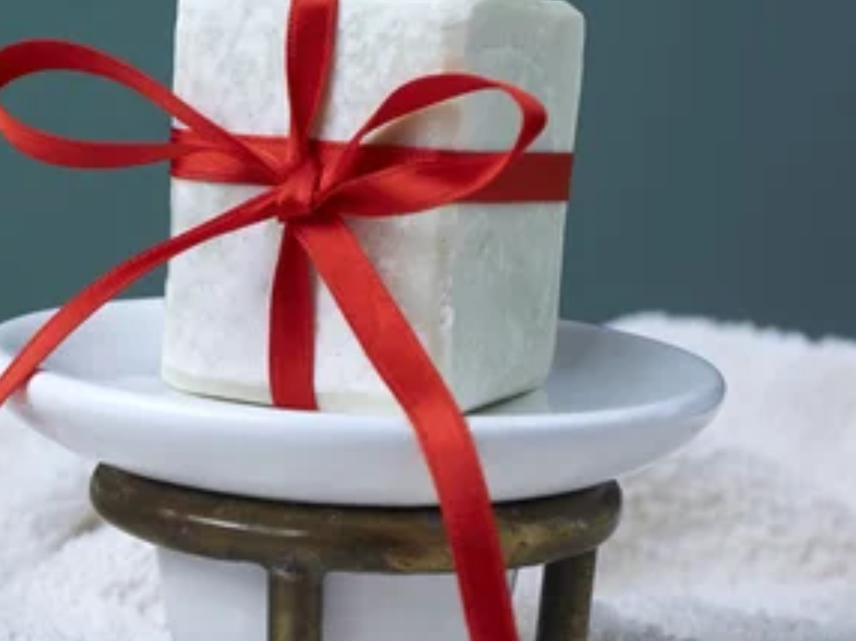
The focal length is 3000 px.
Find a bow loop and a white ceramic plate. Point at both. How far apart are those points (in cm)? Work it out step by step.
Bow loop: pixel (420, 166), depth ≈ 44.9 cm
White ceramic plate: pixel (345, 450), depth ≈ 44.1 cm
Offset across the image ≈ 4.4 cm
Depth offset = 44.9 − 44.1 = 0.8 cm
Straight-line distance = √(offset across the image² + depth offset²) = √(4.4² + 0.8²) = 4.5 cm
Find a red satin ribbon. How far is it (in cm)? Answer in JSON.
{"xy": [351, 286], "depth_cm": 45.2}
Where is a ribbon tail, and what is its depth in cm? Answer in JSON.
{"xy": [456, 510], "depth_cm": 43.2}
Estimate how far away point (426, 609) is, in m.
0.479
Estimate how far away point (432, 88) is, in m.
0.445
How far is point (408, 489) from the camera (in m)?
0.447
